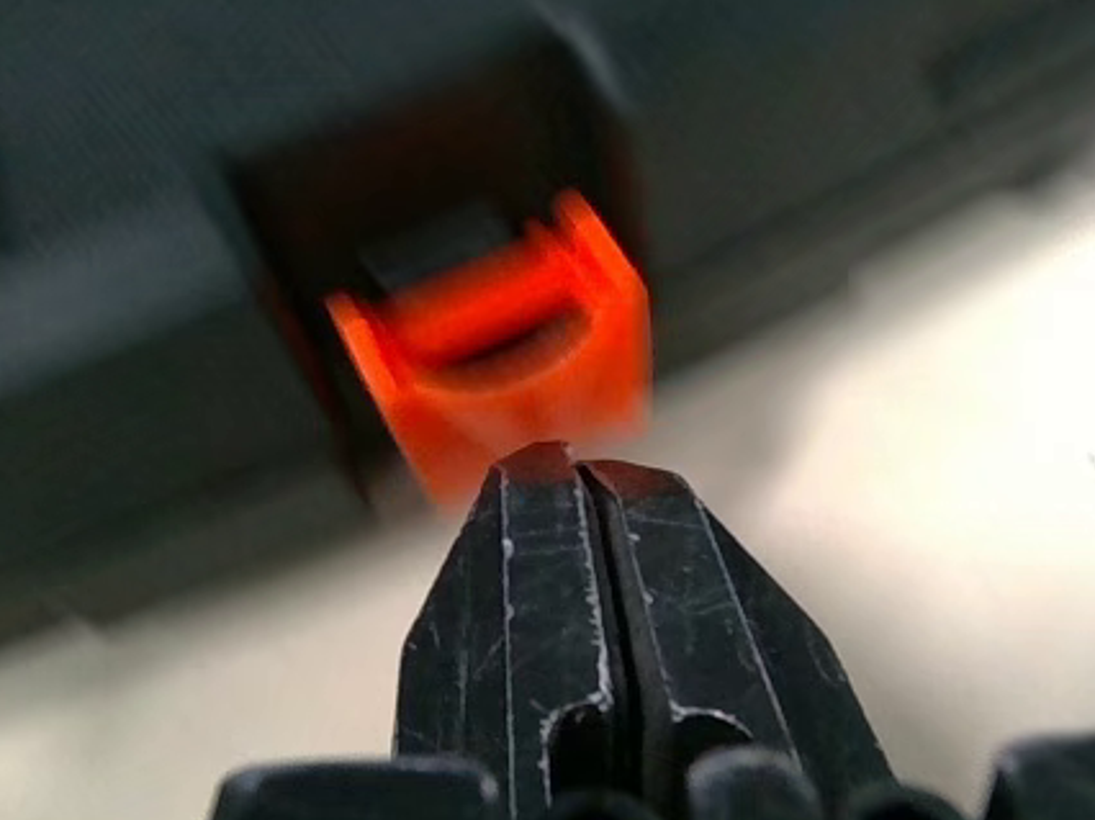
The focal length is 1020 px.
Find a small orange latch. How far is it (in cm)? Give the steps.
Position in the image: (523, 348)
Edges: (380, 408), (643, 292)
Apparent size = √((643 − 380)² + (408 − 292)²) = 287 px
Physical size ≈ 3.0 cm
Depth = focal length × physical size ÷ apparent size = 1020 × 3.0 ÷ 287 = 10.7 cm
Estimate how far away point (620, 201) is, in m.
0.110
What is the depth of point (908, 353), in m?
0.135
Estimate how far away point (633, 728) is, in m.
0.067
